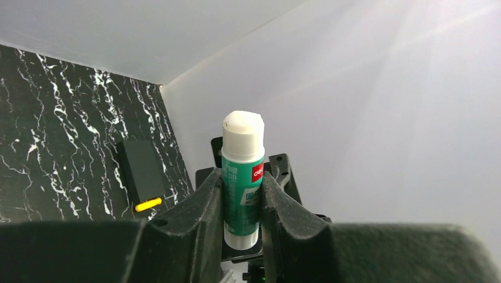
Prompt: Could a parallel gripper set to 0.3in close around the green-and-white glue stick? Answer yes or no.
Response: no

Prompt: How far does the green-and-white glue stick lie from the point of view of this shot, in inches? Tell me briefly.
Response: I'd say 4.2in.

